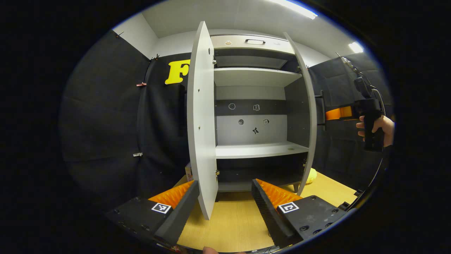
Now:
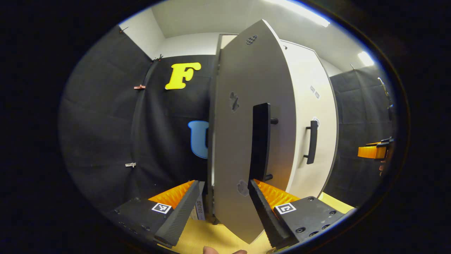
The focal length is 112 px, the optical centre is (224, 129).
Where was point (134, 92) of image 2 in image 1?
[137, 89]
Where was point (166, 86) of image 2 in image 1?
[165, 82]
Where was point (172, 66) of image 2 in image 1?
[169, 64]
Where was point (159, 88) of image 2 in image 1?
[160, 84]
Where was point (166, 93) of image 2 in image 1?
[166, 88]
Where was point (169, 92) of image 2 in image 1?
[169, 87]
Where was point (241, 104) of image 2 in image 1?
hidden
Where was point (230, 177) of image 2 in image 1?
hidden
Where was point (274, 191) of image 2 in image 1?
on the gripper
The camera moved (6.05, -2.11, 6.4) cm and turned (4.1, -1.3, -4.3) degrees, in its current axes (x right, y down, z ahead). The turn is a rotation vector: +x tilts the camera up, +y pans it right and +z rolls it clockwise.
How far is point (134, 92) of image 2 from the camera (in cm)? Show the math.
Same point in image 1: (137, 89)
Lens distortion: too large to triangulate
Depth by eye ≈ 70.0 cm
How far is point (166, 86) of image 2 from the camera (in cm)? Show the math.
Same point in image 1: (165, 82)
Lens distortion: too large to triangulate
Depth by eye ≈ 85.0 cm
